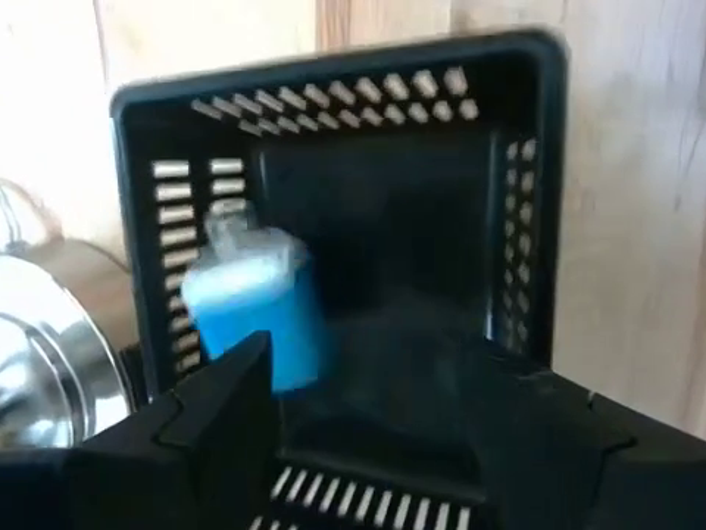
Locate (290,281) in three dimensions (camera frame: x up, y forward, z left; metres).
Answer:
(-0.005, 0.139, 0.019)

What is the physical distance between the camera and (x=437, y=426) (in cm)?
17.3

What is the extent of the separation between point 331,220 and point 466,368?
85mm

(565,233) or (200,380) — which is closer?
(200,380)

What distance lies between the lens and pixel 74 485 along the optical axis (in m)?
0.034

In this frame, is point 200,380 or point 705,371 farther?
point 705,371

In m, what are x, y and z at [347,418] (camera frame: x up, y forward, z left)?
(-0.061, 0.188, 0.002)

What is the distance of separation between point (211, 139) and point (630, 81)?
0.397 feet

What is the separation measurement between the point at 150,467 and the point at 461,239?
126mm

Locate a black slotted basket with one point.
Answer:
(516,193)

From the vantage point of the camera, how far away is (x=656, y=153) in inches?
5.34

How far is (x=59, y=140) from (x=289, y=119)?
0.134 meters

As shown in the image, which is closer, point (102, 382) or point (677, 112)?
point (677, 112)

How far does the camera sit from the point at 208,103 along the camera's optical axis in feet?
0.403

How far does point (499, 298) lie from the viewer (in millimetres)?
152

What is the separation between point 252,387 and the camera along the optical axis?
85 mm

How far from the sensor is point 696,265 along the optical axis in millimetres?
138

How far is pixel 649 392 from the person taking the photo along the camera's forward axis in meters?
0.148
